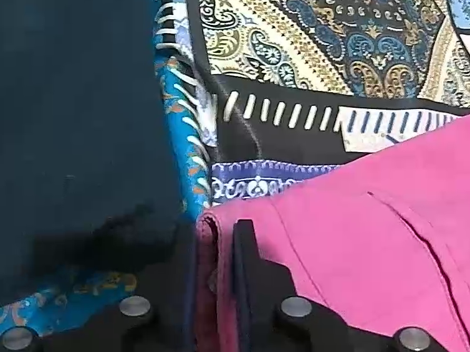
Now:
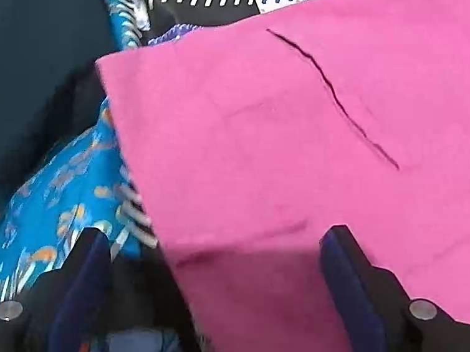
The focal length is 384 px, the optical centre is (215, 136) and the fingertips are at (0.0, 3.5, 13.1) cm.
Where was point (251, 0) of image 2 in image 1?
[337, 126]
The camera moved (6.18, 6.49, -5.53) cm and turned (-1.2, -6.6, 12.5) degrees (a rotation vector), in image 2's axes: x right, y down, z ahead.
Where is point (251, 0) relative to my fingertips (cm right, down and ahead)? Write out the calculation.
Match in image 1: (337, 126)
Lens distortion: small
Without the rotation = (337, 126) rotated by (1.2, 6.6, -12.5) degrees = (381, 85)
Disparity in x = 381 − 251 = 130 px
Pixels from centre = 381 − 215 = 166 px
Depth = (focal length × move right − pixels from centre × move ahead) ÷ disparity = (384 × 6.18 − 166 × (-5.53)) ÷ 130 = (2373.12 − (-917.98)) ÷ 130 = 3291.1 ÷ 130 = 25.3 cm
Right of the camera ≈ 2.5 cm
Down from the camera ≈ -9.4 cm
Offset = (right, down, depth) − fingertips = (2.5, -9.4, 25.3) − (0.0, 3.5, 13.1) = (2.5, -12.9, 12.2) cm
Would closing now pinch that exact spot? no
